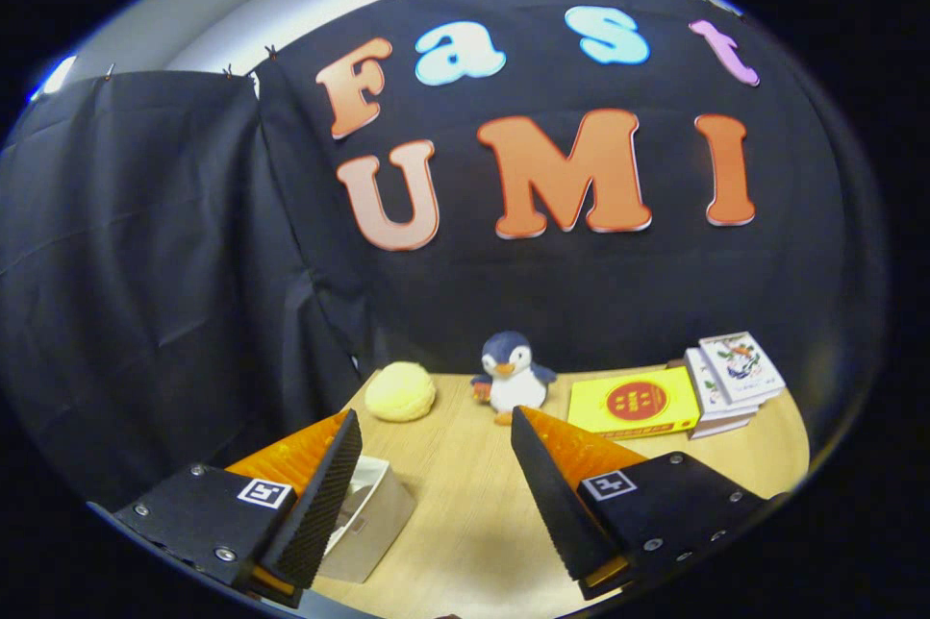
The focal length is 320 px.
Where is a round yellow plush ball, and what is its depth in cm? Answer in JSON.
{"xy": [400, 394], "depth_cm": 63.7}
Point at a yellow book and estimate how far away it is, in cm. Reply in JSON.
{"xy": [627, 406], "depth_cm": 49.0}
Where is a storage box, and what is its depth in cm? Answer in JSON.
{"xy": [379, 505], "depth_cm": 32.3}
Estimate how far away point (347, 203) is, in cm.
91.9
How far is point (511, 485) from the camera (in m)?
0.439
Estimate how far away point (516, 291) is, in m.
0.780
